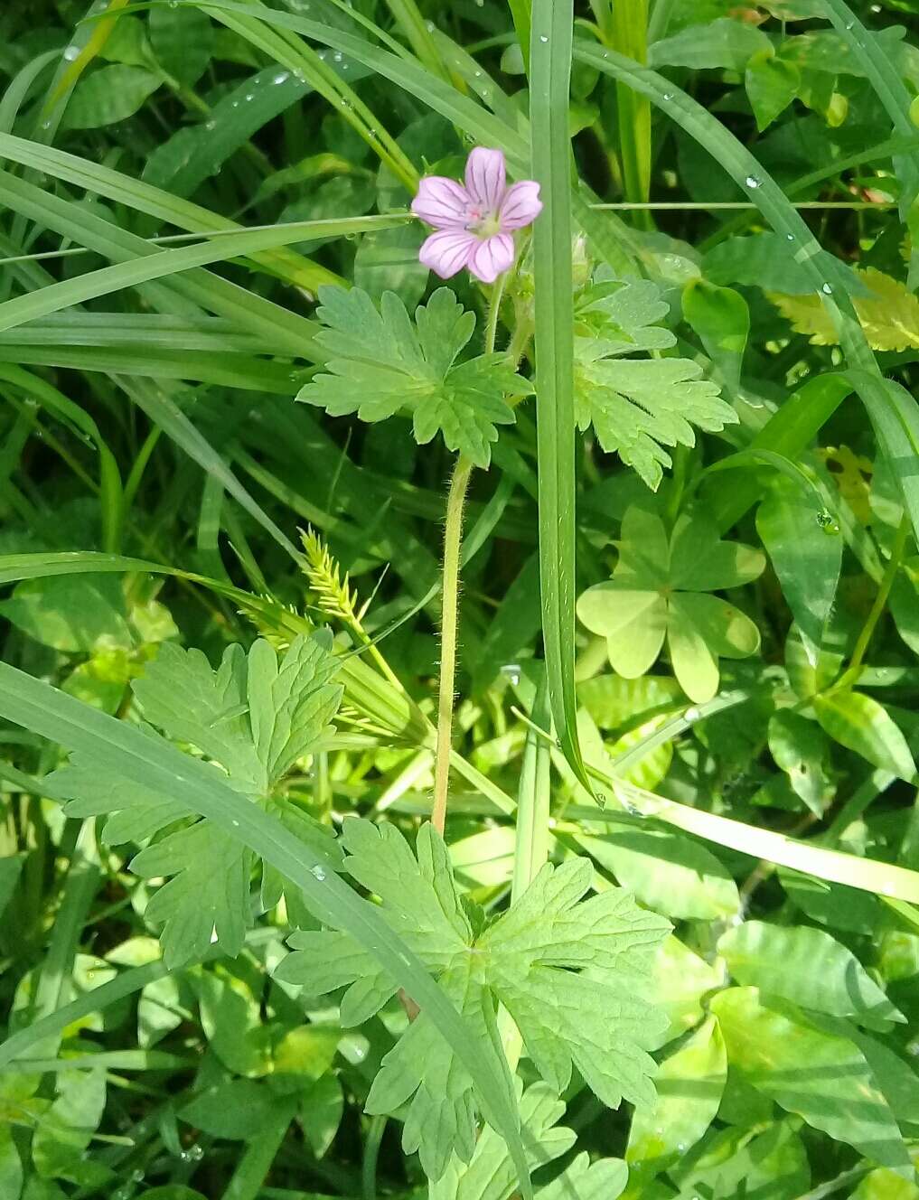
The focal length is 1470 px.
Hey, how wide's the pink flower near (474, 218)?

about 1.9 cm

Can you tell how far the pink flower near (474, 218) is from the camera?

about 20.4 cm

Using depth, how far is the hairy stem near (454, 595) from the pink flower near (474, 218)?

about 5.6 cm

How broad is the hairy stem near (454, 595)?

about 0.2 cm

